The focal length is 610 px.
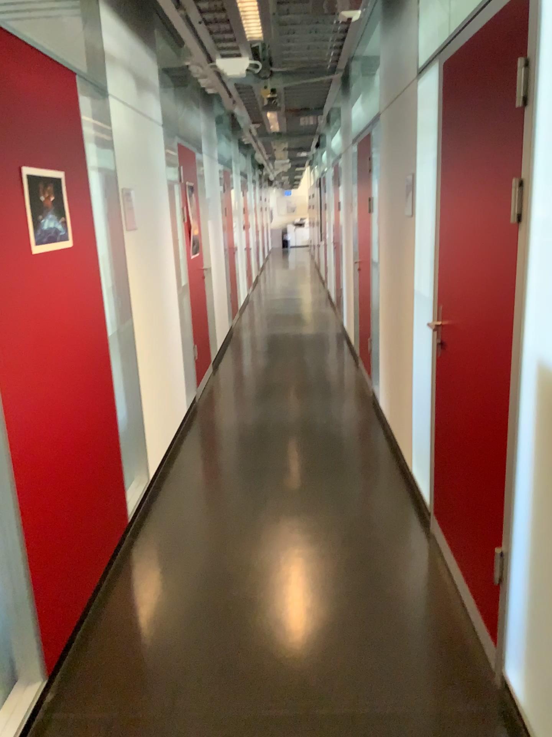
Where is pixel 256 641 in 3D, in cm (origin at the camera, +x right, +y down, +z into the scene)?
(-7, 105, 226)

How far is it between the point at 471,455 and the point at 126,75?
108 inches

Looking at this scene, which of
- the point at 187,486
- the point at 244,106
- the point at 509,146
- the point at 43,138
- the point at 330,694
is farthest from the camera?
the point at 244,106

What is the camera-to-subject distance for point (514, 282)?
164 centimetres

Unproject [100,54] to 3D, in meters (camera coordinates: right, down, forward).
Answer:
(-0.86, -1.50, 3.00)

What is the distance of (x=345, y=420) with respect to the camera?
459cm

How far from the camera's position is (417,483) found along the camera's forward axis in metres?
3.31

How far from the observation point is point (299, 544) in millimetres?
2908

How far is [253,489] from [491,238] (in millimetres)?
2131

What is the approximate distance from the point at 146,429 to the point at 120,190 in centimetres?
135

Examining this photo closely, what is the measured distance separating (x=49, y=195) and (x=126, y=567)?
5.44 feet

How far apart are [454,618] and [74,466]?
1.57 meters

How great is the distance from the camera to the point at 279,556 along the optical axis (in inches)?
111

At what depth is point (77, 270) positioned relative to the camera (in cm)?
245

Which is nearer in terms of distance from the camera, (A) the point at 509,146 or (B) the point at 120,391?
(A) the point at 509,146

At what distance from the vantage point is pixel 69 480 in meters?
2.31

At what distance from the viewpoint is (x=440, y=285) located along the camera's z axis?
100.0 inches

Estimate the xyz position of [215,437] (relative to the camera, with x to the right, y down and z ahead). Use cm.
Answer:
(-42, 55, 437)

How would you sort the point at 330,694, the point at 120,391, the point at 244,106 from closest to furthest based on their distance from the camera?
the point at 330,694, the point at 120,391, the point at 244,106

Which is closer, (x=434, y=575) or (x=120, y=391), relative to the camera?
(x=434, y=575)

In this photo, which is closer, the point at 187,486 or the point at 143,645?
the point at 143,645

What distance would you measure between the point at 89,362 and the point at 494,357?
1.65 meters

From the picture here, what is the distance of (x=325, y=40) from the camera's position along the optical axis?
314cm
